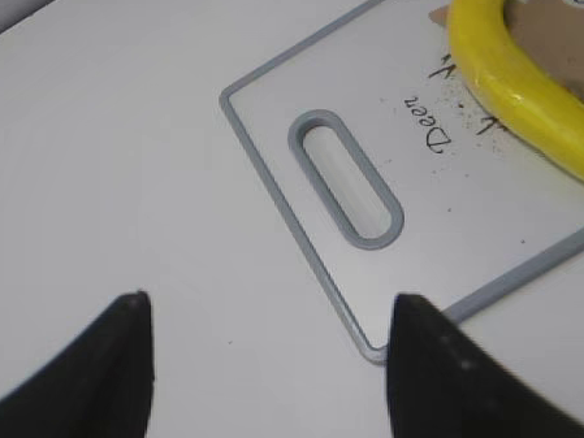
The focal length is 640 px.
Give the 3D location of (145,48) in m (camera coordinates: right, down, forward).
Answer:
(-0.120, -0.139, 0.510)

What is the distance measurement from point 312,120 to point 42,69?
256mm

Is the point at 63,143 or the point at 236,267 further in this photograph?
the point at 63,143

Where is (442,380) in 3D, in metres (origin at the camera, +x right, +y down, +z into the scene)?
(0.021, 0.022, 0.092)

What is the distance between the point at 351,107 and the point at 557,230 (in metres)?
0.150

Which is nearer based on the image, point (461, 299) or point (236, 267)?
point (461, 299)

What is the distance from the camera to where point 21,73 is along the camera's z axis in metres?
0.538

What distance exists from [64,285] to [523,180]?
0.314 m

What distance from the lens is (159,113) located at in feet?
1.586

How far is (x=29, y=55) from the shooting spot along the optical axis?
544 millimetres

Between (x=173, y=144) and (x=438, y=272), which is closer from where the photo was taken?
(x=438, y=272)

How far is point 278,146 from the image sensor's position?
44.1 cm

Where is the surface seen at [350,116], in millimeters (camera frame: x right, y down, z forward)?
(40, -70, 433)

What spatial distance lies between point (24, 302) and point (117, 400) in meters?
0.400

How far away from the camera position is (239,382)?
0.397m

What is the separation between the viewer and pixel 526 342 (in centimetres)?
36.2

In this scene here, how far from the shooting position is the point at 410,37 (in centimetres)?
44.1

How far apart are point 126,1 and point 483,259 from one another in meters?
0.363

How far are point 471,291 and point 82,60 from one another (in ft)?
1.183

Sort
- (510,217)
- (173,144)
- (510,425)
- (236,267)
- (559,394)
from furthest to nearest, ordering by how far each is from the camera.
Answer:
(173,144) > (236,267) > (510,217) > (559,394) > (510,425)

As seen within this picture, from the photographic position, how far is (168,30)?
51.0cm

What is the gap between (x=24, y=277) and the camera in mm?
466

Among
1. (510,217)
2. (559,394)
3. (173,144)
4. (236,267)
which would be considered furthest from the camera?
(173,144)
